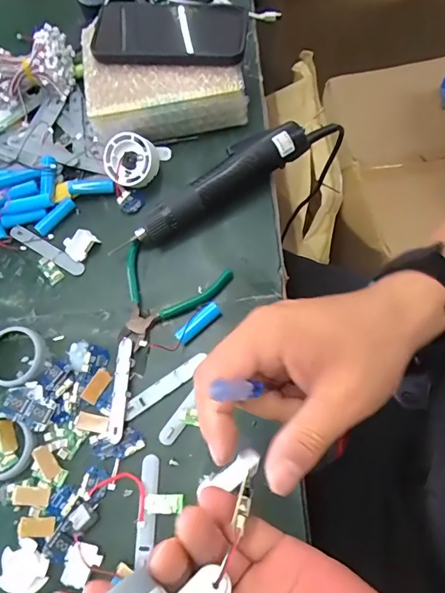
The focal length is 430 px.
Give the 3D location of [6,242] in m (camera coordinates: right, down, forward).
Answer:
(-0.231, -0.057, 0.464)

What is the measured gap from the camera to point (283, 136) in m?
0.438

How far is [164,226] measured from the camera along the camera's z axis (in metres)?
0.438

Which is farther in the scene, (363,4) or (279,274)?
(363,4)

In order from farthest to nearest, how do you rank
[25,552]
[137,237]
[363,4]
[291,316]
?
[363,4]
[137,237]
[25,552]
[291,316]

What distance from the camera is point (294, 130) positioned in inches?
17.59

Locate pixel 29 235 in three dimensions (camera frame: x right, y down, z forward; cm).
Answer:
(-20.6, -6.5, 46.4)

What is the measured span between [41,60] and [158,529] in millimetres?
493

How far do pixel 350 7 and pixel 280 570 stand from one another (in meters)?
1.228

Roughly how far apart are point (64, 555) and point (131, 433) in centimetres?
10.8

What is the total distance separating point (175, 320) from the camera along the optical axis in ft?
1.401

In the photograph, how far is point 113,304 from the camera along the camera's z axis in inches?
17.31

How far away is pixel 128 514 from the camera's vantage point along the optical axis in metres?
0.374

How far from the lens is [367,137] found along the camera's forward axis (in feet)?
3.109

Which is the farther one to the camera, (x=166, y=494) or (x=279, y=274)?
(x=279, y=274)

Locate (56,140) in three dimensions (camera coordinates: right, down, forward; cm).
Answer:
(-19.6, -18.4, 51.3)

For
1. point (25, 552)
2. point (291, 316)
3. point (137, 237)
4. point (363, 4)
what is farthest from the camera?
point (363, 4)

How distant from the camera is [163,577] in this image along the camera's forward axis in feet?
0.639

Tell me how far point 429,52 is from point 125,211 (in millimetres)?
1246

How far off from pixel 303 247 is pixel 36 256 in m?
0.500

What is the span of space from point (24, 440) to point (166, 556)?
0.832ft

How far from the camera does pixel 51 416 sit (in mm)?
400

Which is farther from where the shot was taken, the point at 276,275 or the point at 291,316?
the point at 276,275
